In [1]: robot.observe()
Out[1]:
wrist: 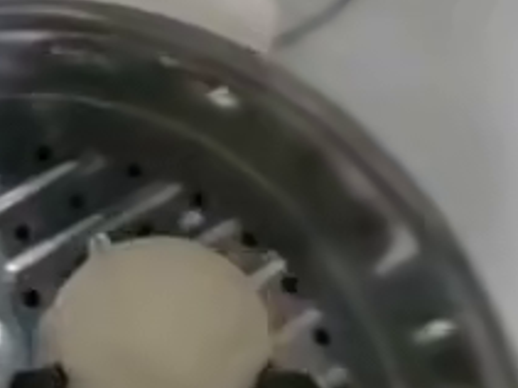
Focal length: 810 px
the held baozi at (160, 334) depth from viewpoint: 8.5 inches
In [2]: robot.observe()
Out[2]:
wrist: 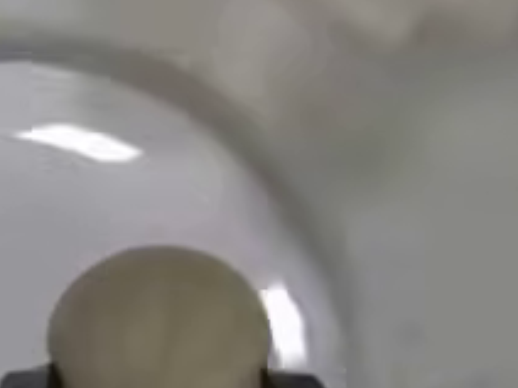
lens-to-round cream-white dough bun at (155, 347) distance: 8.4 inches
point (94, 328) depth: 8.5 inches
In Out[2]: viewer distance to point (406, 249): 16.8 inches
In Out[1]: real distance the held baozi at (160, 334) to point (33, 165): 4.4 inches
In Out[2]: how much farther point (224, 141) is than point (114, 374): 7.5 inches
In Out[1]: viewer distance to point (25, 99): 11.6 inches
